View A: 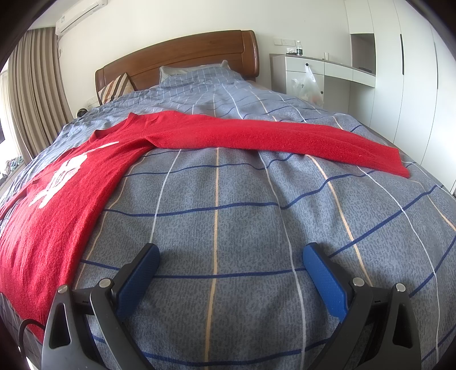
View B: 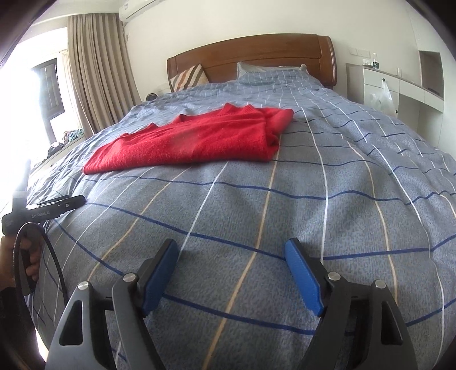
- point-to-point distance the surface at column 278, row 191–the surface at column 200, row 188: 6.8 cm
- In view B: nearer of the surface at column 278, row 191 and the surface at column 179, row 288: the surface at column 179, row 288
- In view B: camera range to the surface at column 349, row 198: 11.3 cm
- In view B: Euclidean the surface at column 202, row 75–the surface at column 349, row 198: 191.0 cm
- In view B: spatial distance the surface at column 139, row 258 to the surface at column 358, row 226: 14.7 cm
